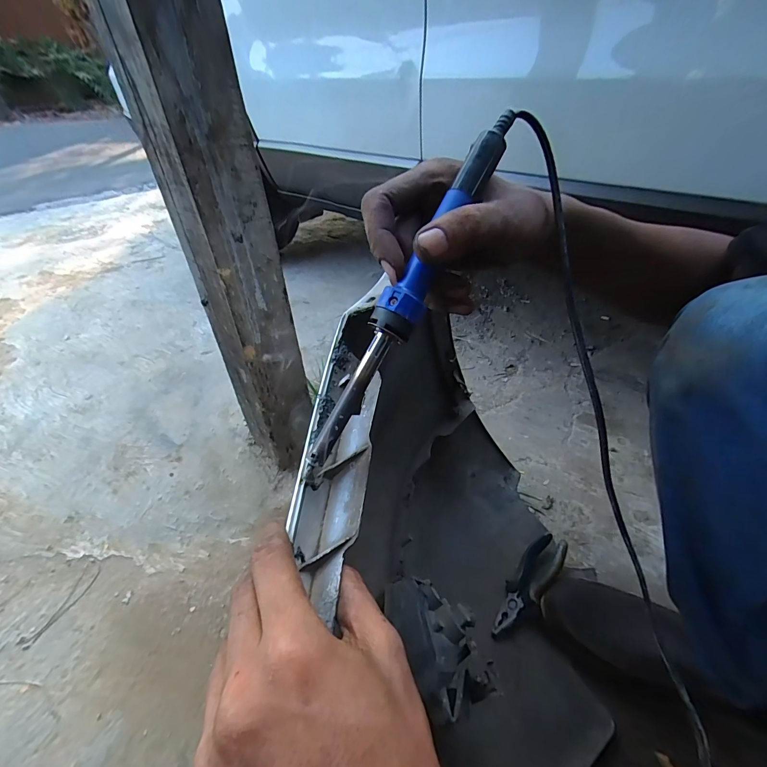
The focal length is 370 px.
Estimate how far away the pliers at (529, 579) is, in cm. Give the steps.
Edges: (553, 536), (492, 637)
Actual size across the view ≈ 17.1 cm
Size in pixels = √((553 − 492)² + (637 − 536)²) = 118 px
Distance = focal length × actual size ÷ size in pixels = 370 × 17.1 ÷ 118 = 53.6 cm
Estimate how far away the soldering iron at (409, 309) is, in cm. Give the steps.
Edges: (514, 114), (304, 468)
Actual size across the view ≈ 23.6 cm
Size in pixels = √((514 − 304)² + (468 − 114)²) = 412 px
Distance = focal length × actual size ÷ size in pixels = 370 × 23.6 ÷ 412 = 21.2 cm
